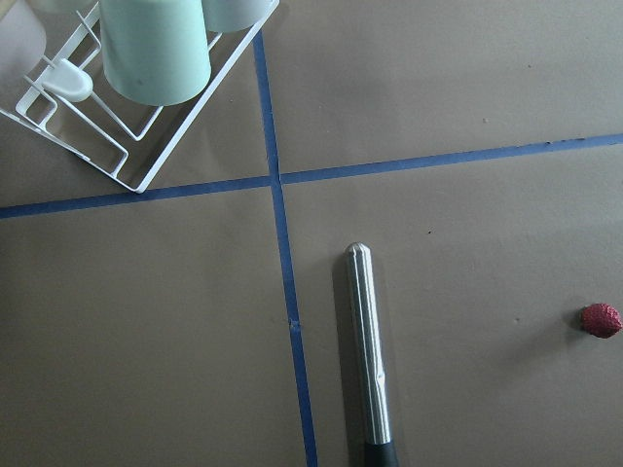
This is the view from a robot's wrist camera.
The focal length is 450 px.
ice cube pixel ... No ice cube in view.
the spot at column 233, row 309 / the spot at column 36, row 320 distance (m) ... 0.170
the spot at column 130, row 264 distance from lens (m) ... 0.401
